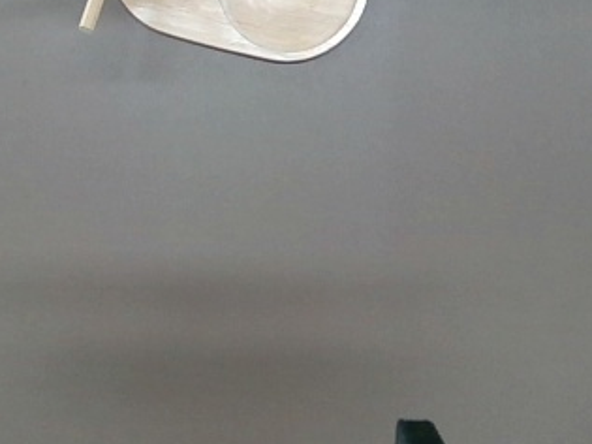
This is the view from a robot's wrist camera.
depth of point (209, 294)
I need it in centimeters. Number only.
63.5
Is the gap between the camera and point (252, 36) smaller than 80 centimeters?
Yes
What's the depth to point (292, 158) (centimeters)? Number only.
62.2
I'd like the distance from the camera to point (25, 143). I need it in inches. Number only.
23.7
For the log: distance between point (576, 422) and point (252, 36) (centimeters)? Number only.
43.9
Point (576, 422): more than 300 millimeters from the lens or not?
Yes
